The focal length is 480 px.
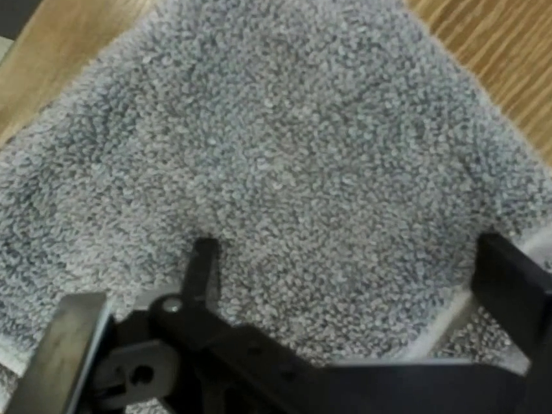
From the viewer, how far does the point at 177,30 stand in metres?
0.15

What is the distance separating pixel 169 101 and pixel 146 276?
59 mm

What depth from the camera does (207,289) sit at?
0.412 feet

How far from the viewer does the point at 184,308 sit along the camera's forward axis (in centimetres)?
11.2

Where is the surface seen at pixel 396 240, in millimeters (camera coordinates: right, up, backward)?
(40, -11, -160)

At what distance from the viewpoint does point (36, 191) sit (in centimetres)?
15.5

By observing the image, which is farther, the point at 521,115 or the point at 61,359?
the point at 521,115

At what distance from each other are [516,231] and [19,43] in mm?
178

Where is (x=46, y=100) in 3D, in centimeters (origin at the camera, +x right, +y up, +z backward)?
(-7.9, 3.7, -16.3)

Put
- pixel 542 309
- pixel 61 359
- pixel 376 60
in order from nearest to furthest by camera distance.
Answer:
1. pixel 61 359
2. pixel 542 309
3. pixel 376 60

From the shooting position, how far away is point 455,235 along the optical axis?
160 mm

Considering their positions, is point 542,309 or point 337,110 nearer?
point 542,309

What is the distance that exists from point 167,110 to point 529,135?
12.5 cm

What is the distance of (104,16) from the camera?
0.16 metres

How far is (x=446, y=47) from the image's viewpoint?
163 mm

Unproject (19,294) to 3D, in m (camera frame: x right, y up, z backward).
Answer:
(-0.086, -0.029, -0.158)

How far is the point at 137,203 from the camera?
0.514ft

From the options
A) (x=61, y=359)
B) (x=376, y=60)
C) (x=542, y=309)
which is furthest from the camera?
(x=376, y=60)

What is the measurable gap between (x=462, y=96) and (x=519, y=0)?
41 mm

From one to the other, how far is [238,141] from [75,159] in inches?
2.09

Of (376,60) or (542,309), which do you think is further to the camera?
(376,60)

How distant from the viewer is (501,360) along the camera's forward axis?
16.5cm

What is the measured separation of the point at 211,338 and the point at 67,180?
8.8 centimetres
